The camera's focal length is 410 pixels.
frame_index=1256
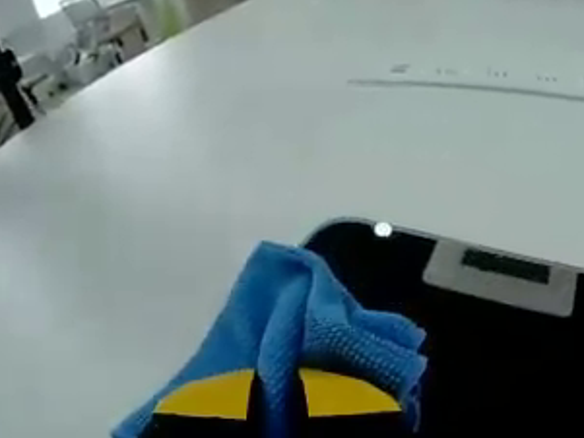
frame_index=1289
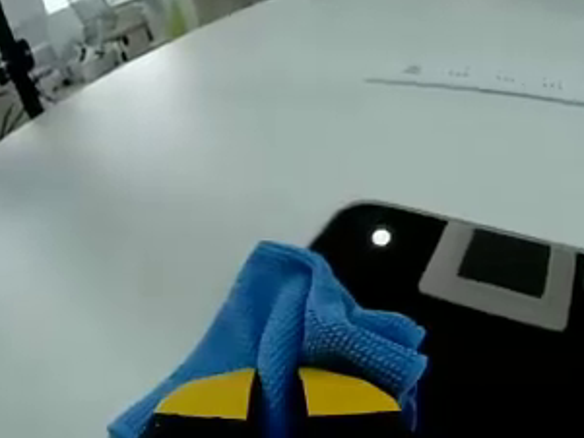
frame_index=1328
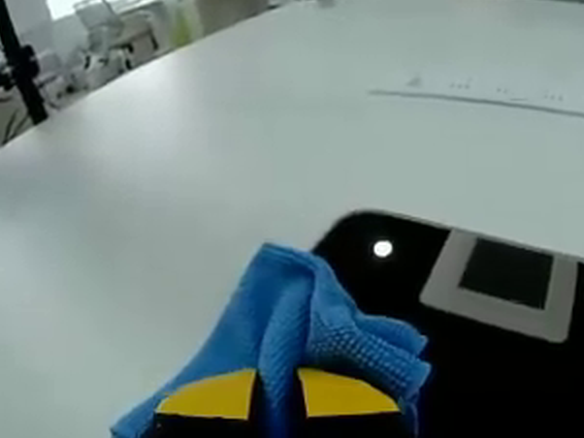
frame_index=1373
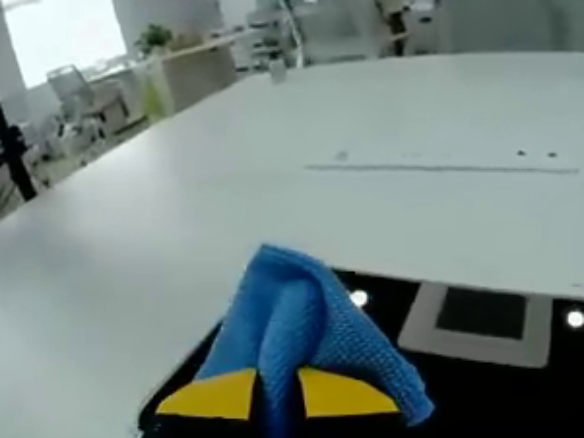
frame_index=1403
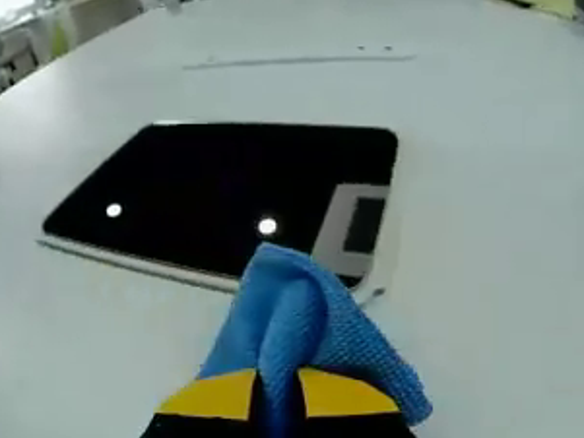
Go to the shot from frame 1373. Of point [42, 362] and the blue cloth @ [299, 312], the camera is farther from point [42, 362].
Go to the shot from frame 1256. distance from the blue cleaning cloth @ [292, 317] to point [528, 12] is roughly 50.1 centimetres
